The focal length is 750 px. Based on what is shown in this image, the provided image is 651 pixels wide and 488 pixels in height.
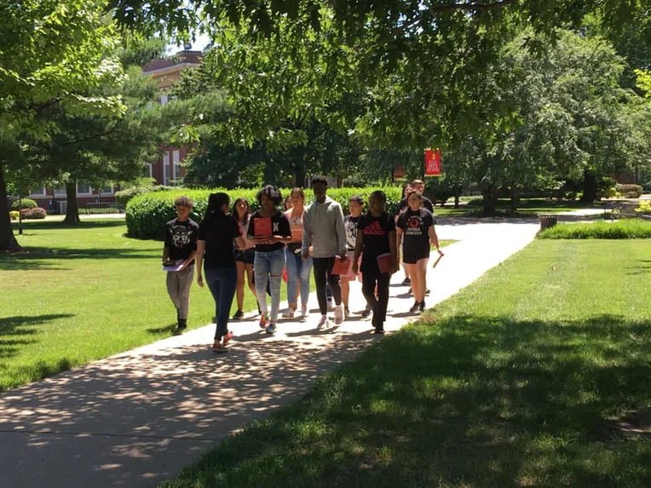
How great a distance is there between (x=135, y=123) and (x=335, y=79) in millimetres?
16273

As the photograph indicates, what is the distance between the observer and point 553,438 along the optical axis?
4719 millimetres

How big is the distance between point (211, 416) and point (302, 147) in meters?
43.7

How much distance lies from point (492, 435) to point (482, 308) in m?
5.97

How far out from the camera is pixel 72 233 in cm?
3766

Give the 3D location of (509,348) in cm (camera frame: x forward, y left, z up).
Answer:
(758, -185, -105)

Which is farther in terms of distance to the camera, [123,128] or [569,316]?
[123,128]

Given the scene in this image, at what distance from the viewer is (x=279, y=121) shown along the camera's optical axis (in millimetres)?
10086

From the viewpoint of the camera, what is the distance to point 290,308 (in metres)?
10.7

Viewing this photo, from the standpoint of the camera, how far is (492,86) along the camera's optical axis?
956 centimetres

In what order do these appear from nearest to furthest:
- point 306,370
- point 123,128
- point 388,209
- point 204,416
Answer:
point 204,416
point 306,370
point 123,128
point 388,209

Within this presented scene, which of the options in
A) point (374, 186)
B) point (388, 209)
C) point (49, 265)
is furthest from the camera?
point (374, 186)

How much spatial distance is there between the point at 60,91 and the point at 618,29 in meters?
8.94

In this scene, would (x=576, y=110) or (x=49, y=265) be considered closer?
(x=49, y=265)

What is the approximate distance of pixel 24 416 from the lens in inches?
229

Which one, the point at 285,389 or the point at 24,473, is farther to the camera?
the point at 285,389

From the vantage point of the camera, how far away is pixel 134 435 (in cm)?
521

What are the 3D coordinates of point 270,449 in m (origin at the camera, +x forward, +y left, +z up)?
(4.66, 0.34, -1.27)

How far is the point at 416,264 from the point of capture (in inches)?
414

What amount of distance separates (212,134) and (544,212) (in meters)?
36.2

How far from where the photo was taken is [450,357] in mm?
7238

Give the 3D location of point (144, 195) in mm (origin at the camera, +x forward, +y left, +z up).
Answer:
(33031, 7923, 2125)

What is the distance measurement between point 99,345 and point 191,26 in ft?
13.0
